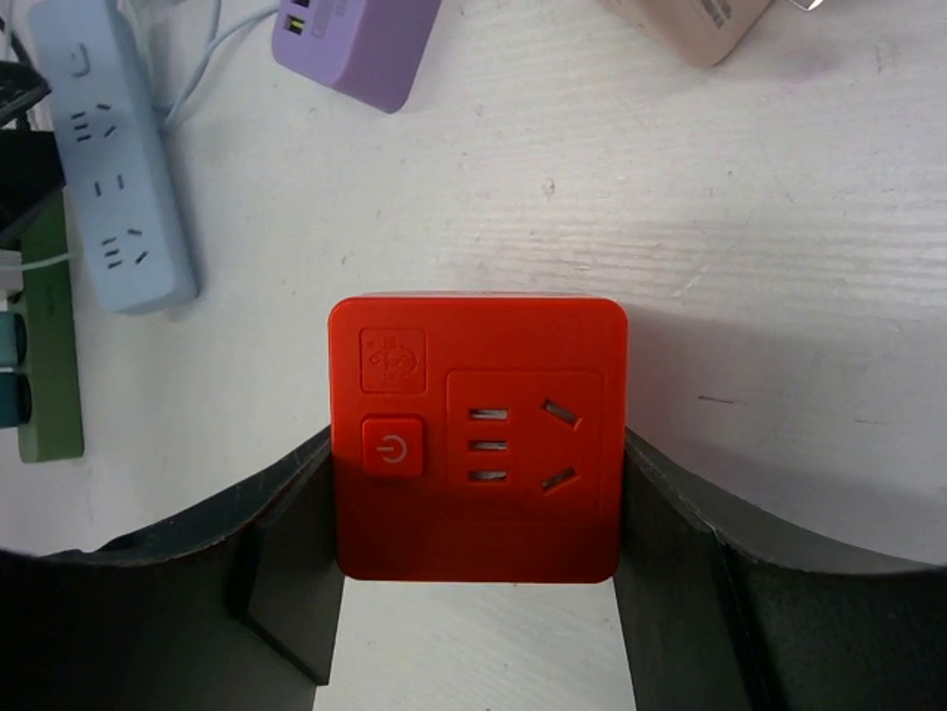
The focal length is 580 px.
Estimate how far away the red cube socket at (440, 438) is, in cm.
11.4
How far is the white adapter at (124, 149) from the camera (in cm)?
31.0
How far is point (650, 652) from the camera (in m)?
0.100
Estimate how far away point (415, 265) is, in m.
0.220
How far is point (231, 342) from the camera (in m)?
0.300
